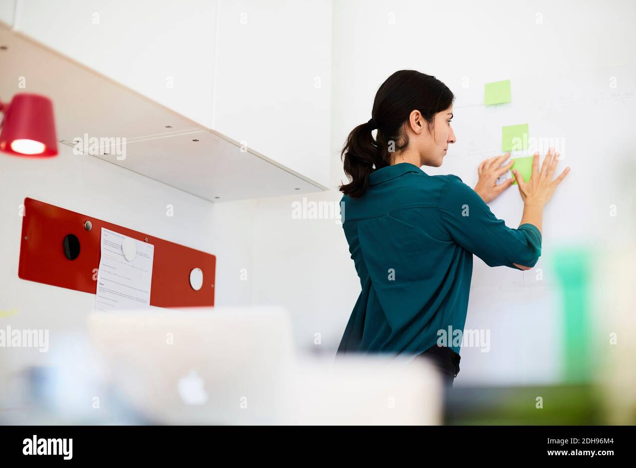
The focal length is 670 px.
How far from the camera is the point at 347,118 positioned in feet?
7.80

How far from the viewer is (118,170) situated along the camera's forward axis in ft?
6.38

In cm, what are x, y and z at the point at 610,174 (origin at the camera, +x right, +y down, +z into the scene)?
(81, -17, 186)

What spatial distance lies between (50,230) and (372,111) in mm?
891

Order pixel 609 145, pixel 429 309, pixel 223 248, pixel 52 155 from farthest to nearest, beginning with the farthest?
pixel 223 248 → pixel 609 145 → pixel 429 309 → pixel 52 155

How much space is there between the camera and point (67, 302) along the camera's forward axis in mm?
1722

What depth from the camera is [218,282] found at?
7.56 feet

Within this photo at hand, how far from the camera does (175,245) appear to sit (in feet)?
6.99

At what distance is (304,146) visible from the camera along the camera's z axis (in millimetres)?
2107

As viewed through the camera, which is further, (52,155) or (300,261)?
(300,261)

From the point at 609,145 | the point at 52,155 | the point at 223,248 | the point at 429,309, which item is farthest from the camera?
the point at 223,248

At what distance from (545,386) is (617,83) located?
0.88 metres

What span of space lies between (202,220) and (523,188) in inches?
41.2

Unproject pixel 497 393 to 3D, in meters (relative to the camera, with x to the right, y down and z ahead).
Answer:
(0.49, 0.43, 1.80)

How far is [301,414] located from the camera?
2.07 ft

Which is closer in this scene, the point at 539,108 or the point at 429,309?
the point at 429,309

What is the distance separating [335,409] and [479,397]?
0.55 meters

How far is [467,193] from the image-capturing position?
152 cm

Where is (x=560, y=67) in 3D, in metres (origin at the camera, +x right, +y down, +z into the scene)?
(0.73, -0.50, 2.02)

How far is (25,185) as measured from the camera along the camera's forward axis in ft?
5.39

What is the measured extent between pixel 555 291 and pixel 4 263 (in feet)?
4.72

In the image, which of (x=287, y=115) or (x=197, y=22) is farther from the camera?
(x=287, y=115)
